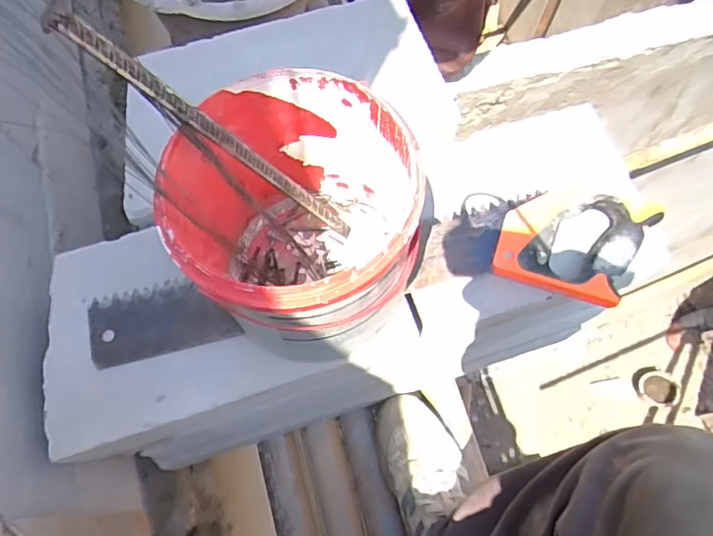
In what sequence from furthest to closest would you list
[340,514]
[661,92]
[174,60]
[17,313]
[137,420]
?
[661,92], [340,514], [174,60], [17,313], [137,420]

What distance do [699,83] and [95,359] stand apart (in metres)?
1.340

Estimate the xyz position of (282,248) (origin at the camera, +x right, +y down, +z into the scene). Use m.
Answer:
(-0.074, -0.019, 0.553)

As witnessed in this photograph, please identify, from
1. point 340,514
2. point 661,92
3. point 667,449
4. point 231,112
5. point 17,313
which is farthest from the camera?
point 661,92

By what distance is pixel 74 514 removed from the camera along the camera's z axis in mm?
576

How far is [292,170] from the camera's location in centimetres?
52.9

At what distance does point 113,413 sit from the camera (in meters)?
0.512

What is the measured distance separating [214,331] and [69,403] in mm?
146

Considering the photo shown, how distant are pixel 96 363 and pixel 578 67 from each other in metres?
0.984

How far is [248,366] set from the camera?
510mm

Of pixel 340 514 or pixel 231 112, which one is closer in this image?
pixel 231 112

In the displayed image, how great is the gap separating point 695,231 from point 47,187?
2380 millimetres

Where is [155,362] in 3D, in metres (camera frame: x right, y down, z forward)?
(-0.188, 0.088, 0.523)

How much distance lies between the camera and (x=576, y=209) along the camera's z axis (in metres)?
0.546

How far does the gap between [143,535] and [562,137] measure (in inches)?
28.04

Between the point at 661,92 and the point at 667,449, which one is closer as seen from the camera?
the point at 667,449

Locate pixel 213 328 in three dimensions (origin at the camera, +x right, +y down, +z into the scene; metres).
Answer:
(-0.135, 0.057, 0.528)

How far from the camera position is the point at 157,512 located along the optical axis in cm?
77.1

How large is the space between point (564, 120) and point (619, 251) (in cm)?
16.6

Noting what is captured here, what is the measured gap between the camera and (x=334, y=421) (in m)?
0.809

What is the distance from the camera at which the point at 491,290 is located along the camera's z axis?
540 mm

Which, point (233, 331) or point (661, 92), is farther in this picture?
point (661, 92)

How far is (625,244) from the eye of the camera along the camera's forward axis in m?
0.527
